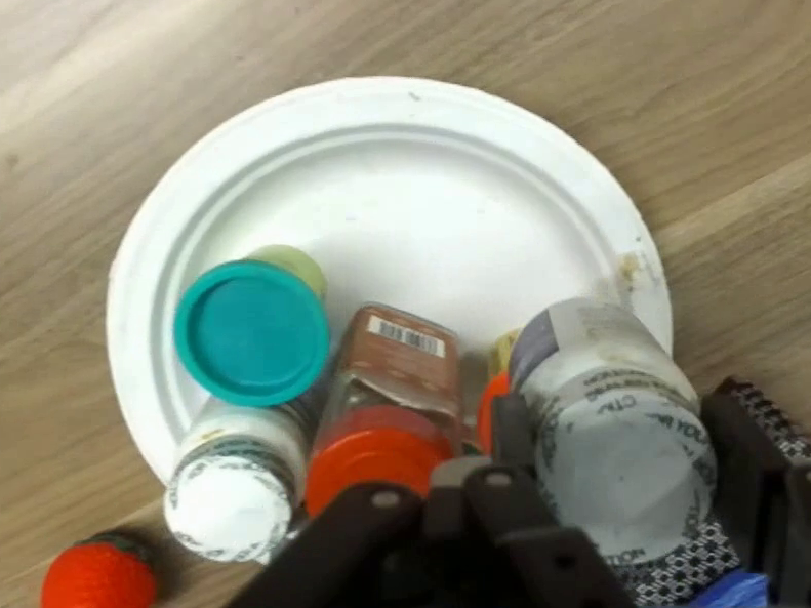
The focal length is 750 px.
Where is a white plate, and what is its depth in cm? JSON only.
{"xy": [460, 218], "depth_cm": 29.5}
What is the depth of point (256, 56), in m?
0.272
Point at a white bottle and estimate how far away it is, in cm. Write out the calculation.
Pixel: (233, 497)
Endpoints: (226, 560), (243, 407)
Apparent size = √((243 − 226)² + (560 − 407)²) = 154 px
True size ≈ 5.0 cm
Distance from the camera = focal length × true size ÷ apparent size = 750 × 5.0 ÷ 154 = 24.4 cm
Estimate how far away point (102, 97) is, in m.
0.274
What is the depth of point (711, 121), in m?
0.291
